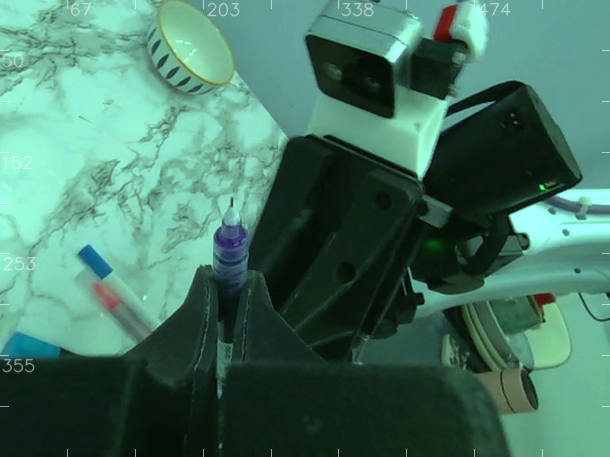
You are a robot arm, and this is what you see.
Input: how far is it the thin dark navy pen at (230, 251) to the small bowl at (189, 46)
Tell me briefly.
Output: Just about 48.8 centimetres.
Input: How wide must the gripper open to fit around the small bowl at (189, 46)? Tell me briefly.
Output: Best guess: 10.4 centimetres.
